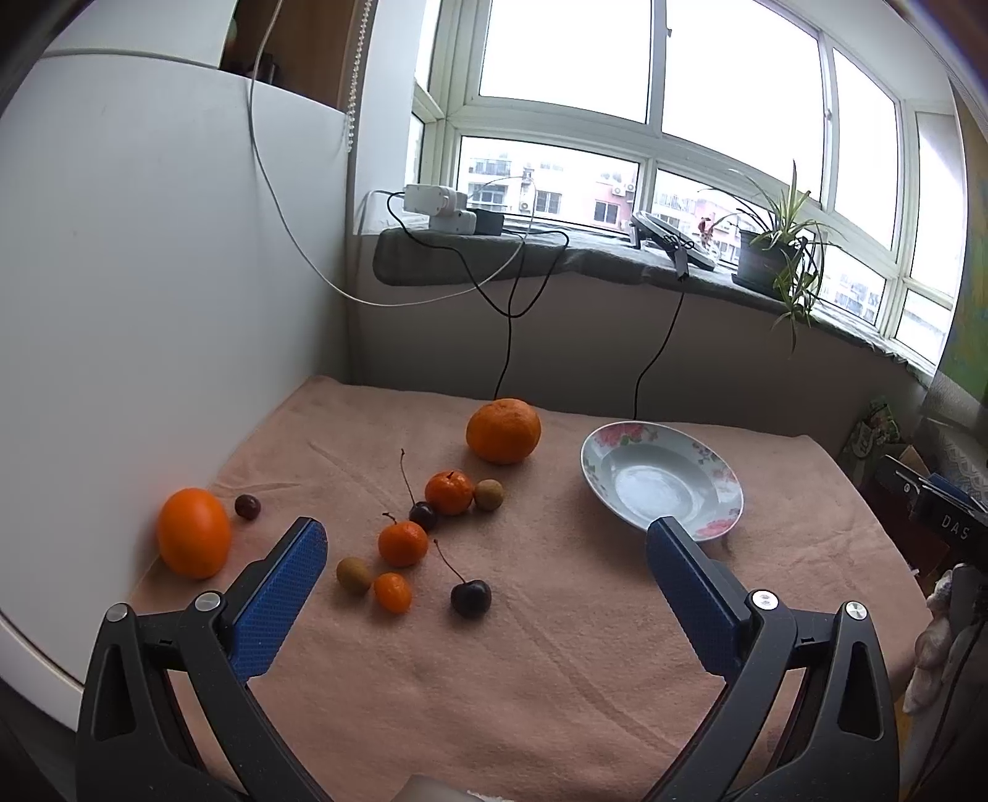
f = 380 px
Q: As the image shows it, is the small orange fruit @ x=506, y=427 left or right of the big orange @ x=193, y=524?
A: Right.
Q: Quick check: is the small orange fruit @ x=506, y=427 more than 3 cm wide?
A: Yep.
Q: If the small orange fruit @ x=506, y=427 were slid to the smooth orange @ x=393, y=591, which way would it move in the image, down or up?
A: Down.
Q: Which way must the smooth orange @ x=393, y=591 move to reach the big orange @ x=193, y=524, left or right?
A: Left.
Q: The small orange fruit @ x=506, y=427 is fixed in place. Closer to the camera or farther from it: which way does the big orange @ x=193, y=524 have to go to reach it?
A: Farther.
Q: Depth from the camera, the smooth orange @ x=393, y=591 as reference: is the small orange fruit @ x=506, y=427 closer or farther?
A: Farther.
